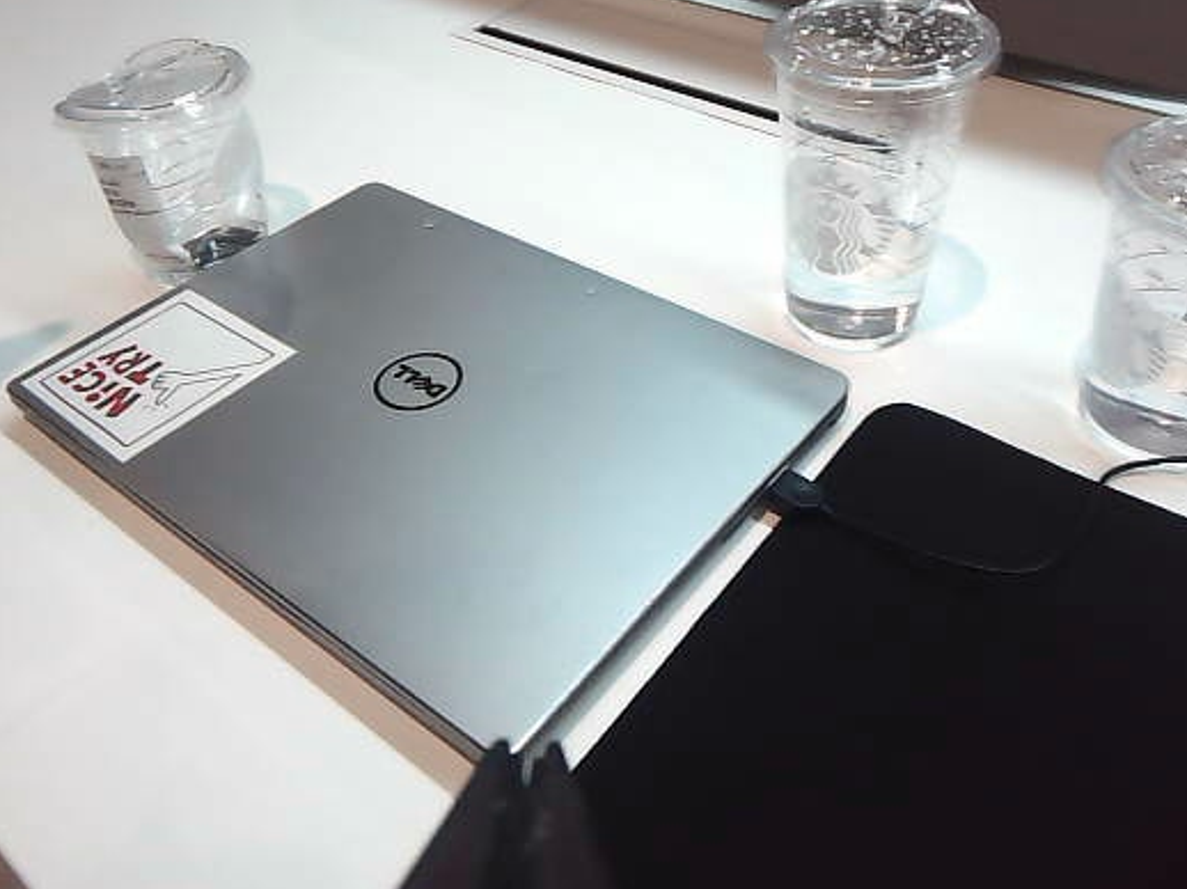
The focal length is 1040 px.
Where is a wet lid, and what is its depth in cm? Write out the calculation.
Position in the image: (883, 35)
Opposite edges: (768, 33), (997, 33)
Apparent span = 997 - 768 = 229 px
Real span ≈ 9.3 cm
Distance = focal length · real span / apparent span = 1040 · 9.3 / 229 = 42.2 cm
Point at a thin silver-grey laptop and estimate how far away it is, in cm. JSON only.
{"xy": [457, 443], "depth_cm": 44.0}
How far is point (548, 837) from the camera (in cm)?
8.4
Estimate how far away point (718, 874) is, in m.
0.307
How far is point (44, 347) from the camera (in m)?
0.537
